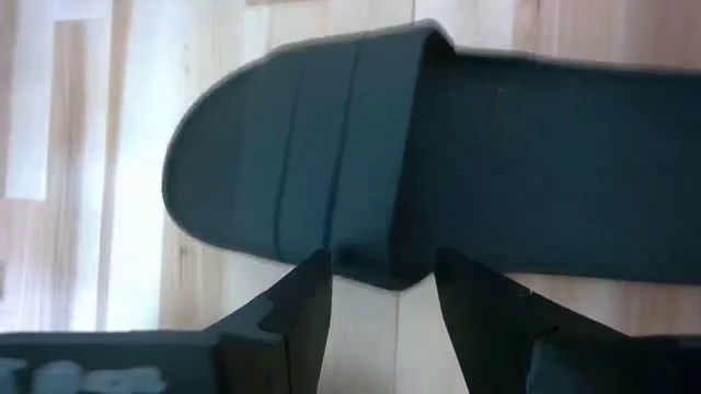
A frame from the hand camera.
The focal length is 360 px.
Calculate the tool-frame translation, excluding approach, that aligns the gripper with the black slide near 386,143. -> right 0.1 cm, up 3.2 cm
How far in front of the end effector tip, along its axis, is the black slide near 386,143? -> 1.9 cm
